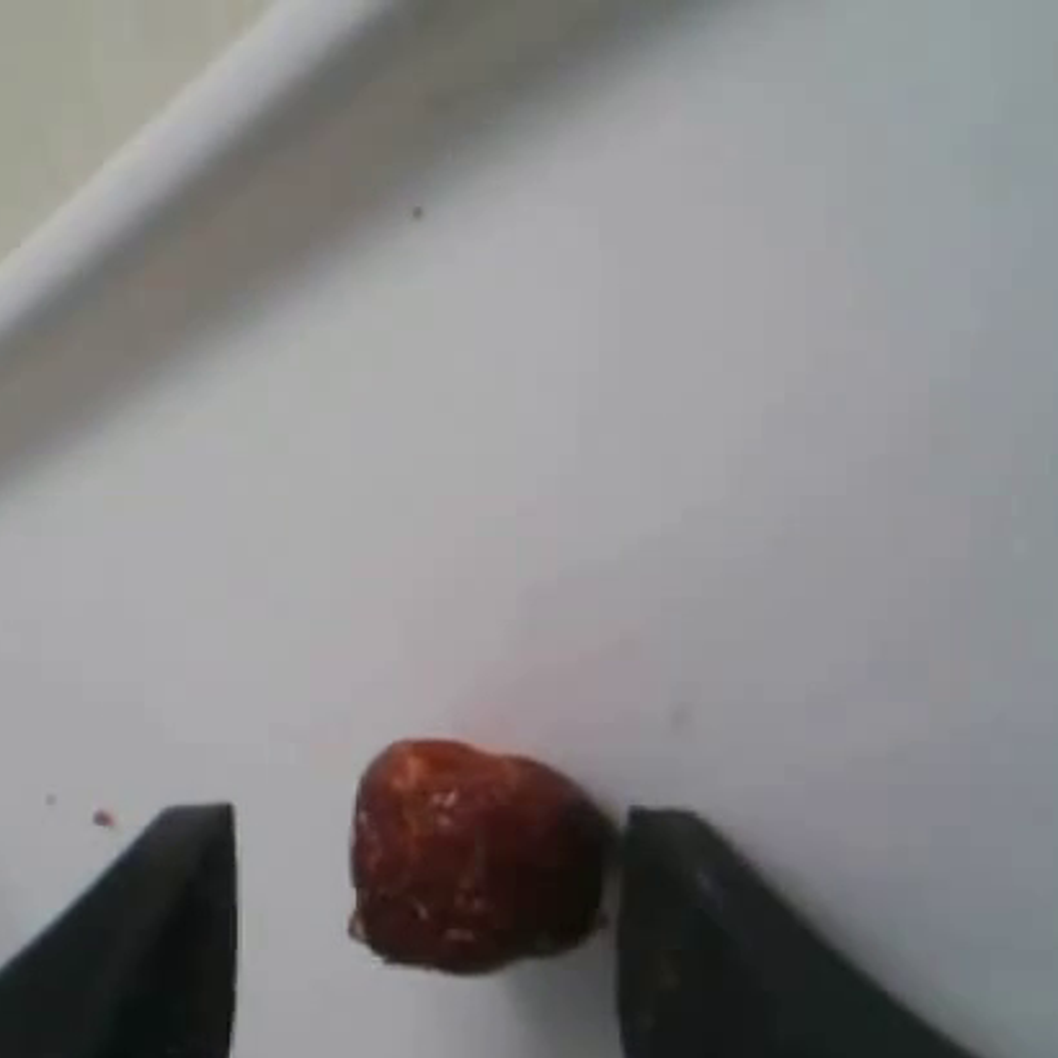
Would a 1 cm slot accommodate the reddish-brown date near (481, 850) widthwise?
no
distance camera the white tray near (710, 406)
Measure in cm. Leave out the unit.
10.7
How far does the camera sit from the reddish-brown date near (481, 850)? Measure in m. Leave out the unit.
0.116
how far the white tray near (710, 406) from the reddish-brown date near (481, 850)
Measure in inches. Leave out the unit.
1.8
